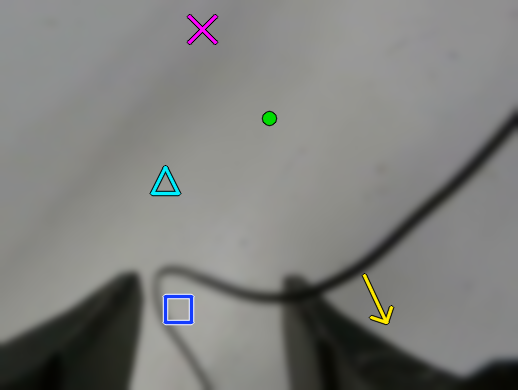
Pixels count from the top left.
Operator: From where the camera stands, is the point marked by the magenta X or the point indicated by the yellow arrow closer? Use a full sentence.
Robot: Of the two, the point marked by the magenta X and the point indicated by the yellow arrow, the one nearest the camera is the point indicated by the yellow arrow.
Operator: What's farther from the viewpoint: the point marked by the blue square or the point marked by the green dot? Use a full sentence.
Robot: Depth comparison of the point marked by the blue square and the point marked by the green dot: the farther is the point marked by the green dot.
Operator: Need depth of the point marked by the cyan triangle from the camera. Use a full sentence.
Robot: In this image, the depth of the point marked by the cyan triangle is roughly 31.1 cm.
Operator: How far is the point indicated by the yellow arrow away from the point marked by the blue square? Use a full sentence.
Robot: Measured point to point, the point indicated by the yellow arrow and the point marked by the blue square are 10.4 cm apart.
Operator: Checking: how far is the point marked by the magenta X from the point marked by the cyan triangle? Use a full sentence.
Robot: The direct distance between the point marked by the magenta X and the point marked by the cyan triangle works out to 15.8 cm.
